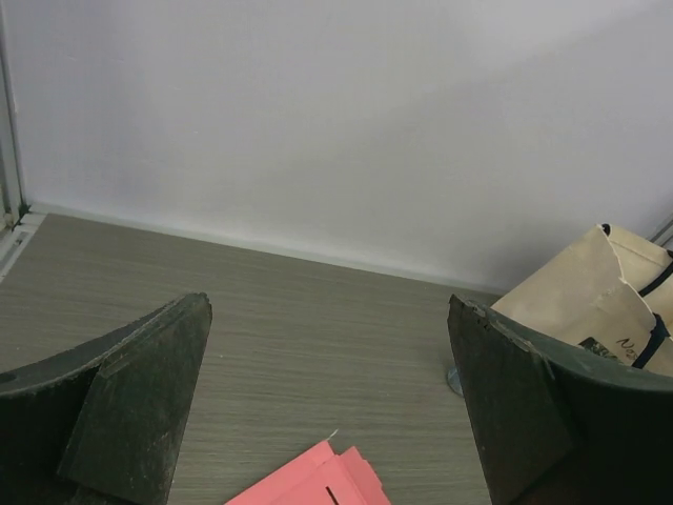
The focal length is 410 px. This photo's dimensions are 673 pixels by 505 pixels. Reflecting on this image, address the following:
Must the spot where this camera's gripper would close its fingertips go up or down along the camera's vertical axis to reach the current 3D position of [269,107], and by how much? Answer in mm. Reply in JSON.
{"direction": "up", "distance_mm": 232}

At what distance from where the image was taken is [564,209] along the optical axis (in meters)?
0.796

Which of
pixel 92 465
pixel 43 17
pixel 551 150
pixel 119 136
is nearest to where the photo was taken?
pixel 92 465

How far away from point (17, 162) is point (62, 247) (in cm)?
14.5

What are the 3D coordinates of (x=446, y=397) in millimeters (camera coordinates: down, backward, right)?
(216, -624, 165)

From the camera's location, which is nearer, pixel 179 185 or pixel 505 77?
pixel 505 77

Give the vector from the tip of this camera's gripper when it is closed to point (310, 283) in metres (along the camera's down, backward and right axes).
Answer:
(0.031, -0.561, -0.043)

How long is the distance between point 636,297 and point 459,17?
44.5cm

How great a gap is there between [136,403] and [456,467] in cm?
54.8

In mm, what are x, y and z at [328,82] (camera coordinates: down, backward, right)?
(-245, -586, -13)

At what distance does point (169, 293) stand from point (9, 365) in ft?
0.651

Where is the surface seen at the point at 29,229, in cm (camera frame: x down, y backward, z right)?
(-3.6, -59.3, -44.7)

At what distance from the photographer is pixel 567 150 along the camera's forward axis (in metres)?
0.708

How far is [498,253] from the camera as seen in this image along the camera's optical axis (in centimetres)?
84.9

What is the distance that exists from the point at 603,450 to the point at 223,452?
463mm

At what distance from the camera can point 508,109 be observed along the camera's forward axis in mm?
646

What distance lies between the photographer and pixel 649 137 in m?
0.709

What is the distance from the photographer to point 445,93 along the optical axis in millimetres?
616

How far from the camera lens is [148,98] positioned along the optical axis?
1.871ft

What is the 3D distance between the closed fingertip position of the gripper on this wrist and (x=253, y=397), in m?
0.413

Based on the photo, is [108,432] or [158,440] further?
[158,440]

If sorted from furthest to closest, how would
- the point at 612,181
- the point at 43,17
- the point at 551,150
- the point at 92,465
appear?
1. the point at 612,181
2. the point at 551,150
3. the point at 43,17
4. the point at 92,465

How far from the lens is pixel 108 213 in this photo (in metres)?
0.674

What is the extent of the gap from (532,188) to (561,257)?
0.453 ft

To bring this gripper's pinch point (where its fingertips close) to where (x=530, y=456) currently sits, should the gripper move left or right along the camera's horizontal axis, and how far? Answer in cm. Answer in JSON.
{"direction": "right", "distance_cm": 4.5}

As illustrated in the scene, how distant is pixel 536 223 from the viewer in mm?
810

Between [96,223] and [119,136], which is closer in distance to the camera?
[119,136]
